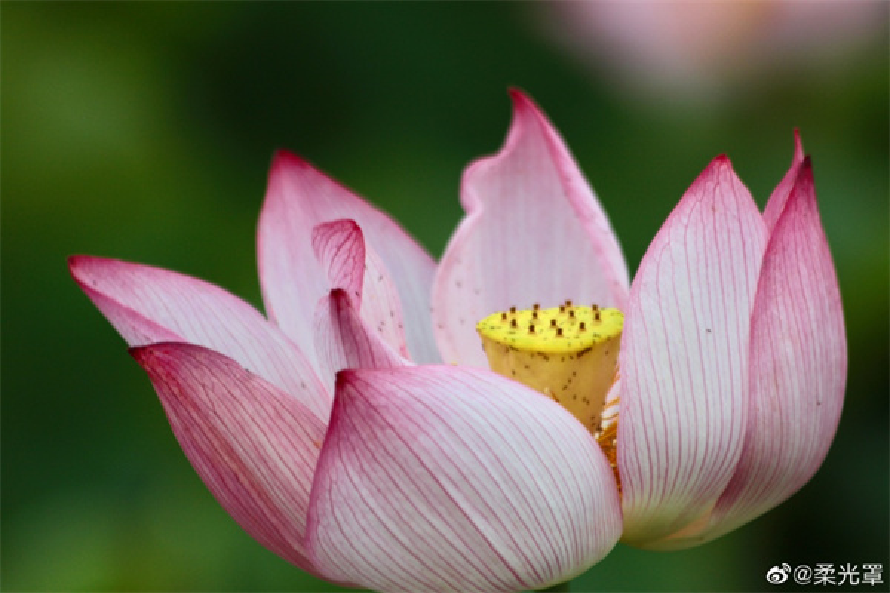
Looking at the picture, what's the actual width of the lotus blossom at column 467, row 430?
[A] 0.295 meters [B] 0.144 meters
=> B
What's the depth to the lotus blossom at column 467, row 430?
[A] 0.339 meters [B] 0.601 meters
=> A
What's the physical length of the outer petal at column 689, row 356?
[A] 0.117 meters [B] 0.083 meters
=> B
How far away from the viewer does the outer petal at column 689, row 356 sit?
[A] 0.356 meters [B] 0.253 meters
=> A
